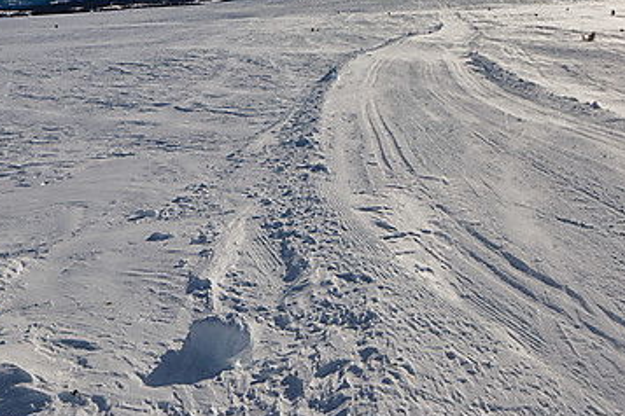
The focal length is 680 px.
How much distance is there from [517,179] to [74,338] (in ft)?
17.2

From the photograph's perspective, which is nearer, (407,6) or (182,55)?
(182,55)

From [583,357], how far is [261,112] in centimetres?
775

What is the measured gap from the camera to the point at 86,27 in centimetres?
3010

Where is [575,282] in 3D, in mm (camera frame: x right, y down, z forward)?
(1897, 497, 5552)

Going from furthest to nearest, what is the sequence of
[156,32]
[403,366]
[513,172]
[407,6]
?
[407,6]
[156,32]
[513,172]
[403,366]

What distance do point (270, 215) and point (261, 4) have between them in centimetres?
4440

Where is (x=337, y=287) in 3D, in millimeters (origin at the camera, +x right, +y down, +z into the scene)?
(150, 555, 5280)

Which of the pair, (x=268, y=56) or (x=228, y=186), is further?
(x=268, y=56)

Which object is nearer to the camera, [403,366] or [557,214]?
[403,366]

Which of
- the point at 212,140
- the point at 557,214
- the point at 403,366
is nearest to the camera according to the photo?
the point at 403,366

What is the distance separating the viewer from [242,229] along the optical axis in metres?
6.39

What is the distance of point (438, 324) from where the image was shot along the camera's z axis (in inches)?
192

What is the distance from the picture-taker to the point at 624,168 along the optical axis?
27.2ft

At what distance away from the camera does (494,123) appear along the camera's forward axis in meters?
10.5

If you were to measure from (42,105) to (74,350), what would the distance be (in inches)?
346

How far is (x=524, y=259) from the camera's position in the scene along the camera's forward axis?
5934 mm

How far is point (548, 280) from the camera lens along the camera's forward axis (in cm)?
558

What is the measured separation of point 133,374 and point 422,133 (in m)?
6.65

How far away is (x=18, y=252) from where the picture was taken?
18.9 feet

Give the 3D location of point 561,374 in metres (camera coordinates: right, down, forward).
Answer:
(1.40, 0.92, 4.42)

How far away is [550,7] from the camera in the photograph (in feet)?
133

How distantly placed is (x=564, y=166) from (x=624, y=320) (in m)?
3.68
